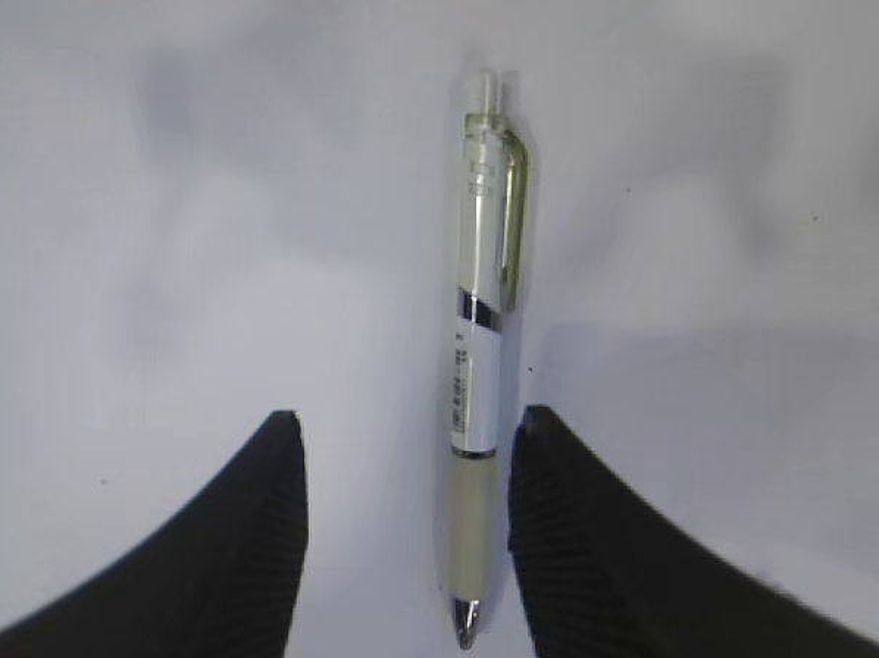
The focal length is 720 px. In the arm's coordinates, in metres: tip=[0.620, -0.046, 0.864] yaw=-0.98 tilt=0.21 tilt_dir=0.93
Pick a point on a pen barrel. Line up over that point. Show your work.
Pen barrel: pixel (472, 475)
Spot straight below the gripper: (419, 314)
Gap right in the picture: about 0.014 m
Gap up in the picture: about -0.038 m
Picture right, in the arm's axes = (cos(yaw), sin(yaw)) = (cos(-0.98), sin(-0.98)) = (0.557, -0.830)
Picture up, in the arm's axes = (-sin(yaw), cos(yaw)) = (0.830, 0.557)
Move = gap right * picture right + gap up * picture up = 0.014 * (0.557, -0.830) + (-0.038) * (0.830, 0.557) = (-0.024, -0.033) m
Goal = tip + move = (0.620, -0.046) + (-0.024, -0.033) = (0.596, -0.079) m
Distance to move = sqrt((-0.024)^2 + (-0.033)^2) = 0.041 m
Already lined up (within 0.02 m)? 0.041 >= 0.02, so no
